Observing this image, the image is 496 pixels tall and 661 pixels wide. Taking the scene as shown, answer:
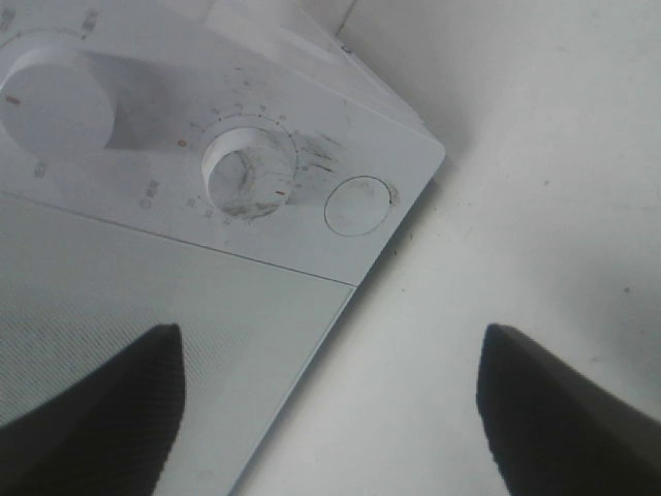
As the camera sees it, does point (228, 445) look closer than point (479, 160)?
No

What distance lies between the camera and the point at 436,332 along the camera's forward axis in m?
0.254

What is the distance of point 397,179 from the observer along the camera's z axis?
0.257 meters

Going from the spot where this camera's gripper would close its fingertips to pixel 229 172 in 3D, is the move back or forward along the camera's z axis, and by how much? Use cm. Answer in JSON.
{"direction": "forward", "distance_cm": 9.0}

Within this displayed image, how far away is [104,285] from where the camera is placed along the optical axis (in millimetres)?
243

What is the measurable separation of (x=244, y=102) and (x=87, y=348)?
15.0 centimetres

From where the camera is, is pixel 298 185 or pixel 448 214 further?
pixel 448 214

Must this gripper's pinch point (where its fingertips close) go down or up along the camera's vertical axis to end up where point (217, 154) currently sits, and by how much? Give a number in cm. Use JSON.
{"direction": "up", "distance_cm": 6.1}

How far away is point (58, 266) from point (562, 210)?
21.8 centimetres

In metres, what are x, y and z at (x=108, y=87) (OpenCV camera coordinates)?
(-0.079, -0.051, 0.187)

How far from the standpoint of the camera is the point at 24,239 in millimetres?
220

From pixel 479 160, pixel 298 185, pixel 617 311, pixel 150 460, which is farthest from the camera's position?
pixel 479 160

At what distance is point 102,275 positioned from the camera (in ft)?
0.788

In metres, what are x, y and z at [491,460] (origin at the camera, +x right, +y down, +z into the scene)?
(0.064, 0.093, 0.208)

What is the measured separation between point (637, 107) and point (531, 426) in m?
0.154

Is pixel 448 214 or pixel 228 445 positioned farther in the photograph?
pixel 228 445

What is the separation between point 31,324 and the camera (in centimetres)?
24.4

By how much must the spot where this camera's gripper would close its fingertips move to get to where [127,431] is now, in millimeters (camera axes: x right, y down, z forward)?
(-35, 4, -30)

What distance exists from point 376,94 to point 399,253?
0.089m

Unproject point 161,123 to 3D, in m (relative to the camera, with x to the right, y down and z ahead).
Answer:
(-0.068, -0.042, 0.208)

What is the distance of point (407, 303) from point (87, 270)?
15.9cm

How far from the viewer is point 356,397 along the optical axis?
0.959ft

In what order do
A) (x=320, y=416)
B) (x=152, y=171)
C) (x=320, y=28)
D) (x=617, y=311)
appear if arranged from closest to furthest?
(x=617, y=311), (x=152, y=171), (x=320, y=416), (x=320, y=28)

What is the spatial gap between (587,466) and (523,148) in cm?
18.6

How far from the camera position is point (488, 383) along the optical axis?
0.378ft

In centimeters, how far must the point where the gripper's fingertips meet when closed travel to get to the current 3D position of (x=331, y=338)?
21.3

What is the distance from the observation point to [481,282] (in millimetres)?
238
